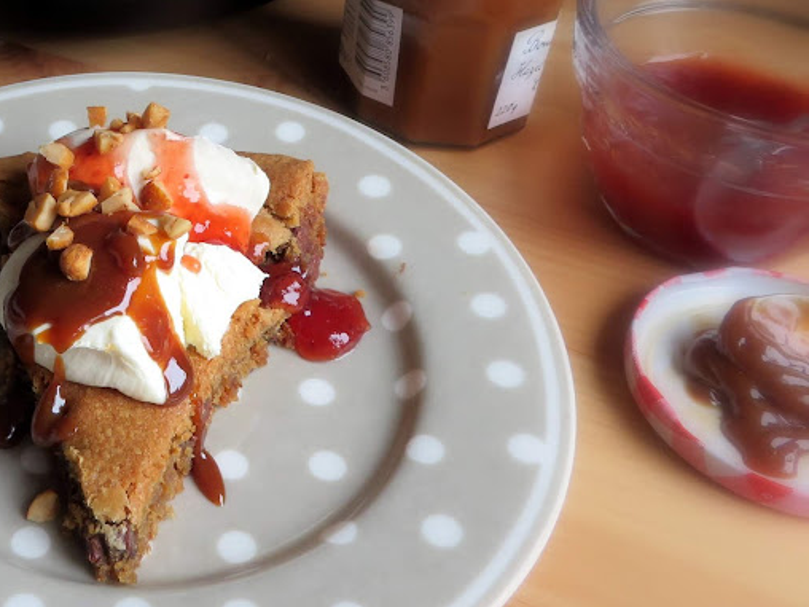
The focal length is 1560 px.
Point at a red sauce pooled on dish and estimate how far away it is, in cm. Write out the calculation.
Position in the image: (314, 314)
Opposite edges: (266, 271), (354, 346)
Size in the image = sqrt((354 - 266)^2 + (346 - 271)^2) = 116 px
True size ≈ 3.3 cm
Distance = focal length * true size / size in the image = 1560 * 3.3 / 116 = 44.4 cm
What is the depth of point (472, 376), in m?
0.42
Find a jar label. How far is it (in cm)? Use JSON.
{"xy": [370, 42], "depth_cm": 49.0}
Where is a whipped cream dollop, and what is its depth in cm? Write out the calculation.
Position in the image: (182, 270)
Opposite edges: (89, 384), (220, 145)
Size in the image = sqrt((220 - 89)^2 + (384 - 145)^2) = 273 px
True size ≈ 7.3 cm
Distance = focal length * true size / size in the image = 1560 * 7.3 / 273 = 41.7 cm
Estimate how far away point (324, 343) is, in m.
0.44
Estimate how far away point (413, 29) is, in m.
0.48
